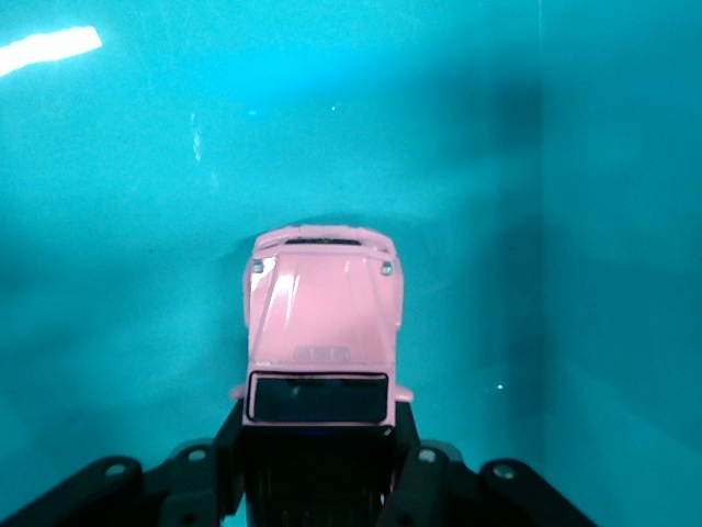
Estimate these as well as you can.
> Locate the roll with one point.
This photo doesn't show any roll.
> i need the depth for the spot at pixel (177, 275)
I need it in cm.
About 15 cm.
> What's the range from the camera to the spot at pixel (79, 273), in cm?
About 15 cm.
